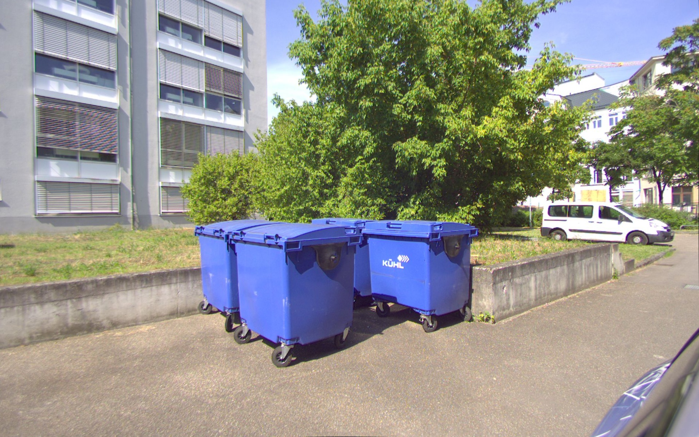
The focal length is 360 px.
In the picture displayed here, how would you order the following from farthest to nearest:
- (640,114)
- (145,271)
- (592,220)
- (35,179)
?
1. (640,114)
2. (592,220)
3. (35,179)
4. (145,271)

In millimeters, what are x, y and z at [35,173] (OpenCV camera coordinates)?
(-11636, -1467, 13578)

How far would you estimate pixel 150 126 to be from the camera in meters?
16.4

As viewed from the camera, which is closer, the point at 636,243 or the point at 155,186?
the point at 636,243

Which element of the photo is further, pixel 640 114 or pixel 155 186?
pixel 640 114

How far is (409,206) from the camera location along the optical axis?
9.32 m

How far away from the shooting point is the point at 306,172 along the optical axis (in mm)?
9857

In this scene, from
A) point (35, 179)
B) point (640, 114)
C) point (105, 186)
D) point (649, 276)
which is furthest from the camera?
point (640, 114)

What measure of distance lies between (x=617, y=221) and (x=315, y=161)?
44.9 feet

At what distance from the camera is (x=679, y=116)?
98.7 feet

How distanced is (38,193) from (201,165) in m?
6.17

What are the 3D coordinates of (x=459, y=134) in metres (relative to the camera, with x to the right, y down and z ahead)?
(2.81, -1.87, 8.82)

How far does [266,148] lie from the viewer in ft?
34.0

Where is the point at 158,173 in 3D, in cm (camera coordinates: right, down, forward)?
(-864, -182, 1672)

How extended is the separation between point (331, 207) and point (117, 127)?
11822 mm

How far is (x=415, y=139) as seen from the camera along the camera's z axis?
8.99 m

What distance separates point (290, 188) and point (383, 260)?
5452 millimetres

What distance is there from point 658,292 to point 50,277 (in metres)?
9.84

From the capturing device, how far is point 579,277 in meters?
6.78

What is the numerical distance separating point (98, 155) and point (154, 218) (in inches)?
131

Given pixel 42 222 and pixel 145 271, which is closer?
pixel 145 271

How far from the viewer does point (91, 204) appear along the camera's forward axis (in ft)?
48.4

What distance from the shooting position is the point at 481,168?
9813 millimetres
